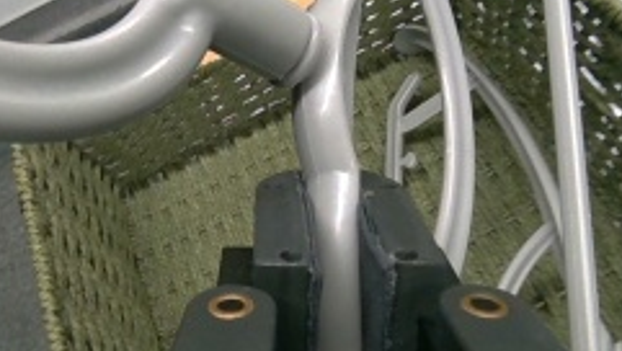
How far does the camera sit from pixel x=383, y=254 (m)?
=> Pixel x=383, y=254 sits about 0.082 m away.
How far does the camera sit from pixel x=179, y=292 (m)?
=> Pixel x=179, y=292 sits about 0.324 m away.
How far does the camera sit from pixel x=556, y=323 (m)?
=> Pixel x=556, y=323 sits about 0.279 m away.
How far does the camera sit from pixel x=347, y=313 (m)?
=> Pixel x=347, y=313 sits about 0.090 m away.
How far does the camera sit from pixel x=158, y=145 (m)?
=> Pixel x=158, y=145 sits about 0.352 m away.
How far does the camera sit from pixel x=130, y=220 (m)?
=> Pixel x=130, y=220 sits about 0.354 m away.
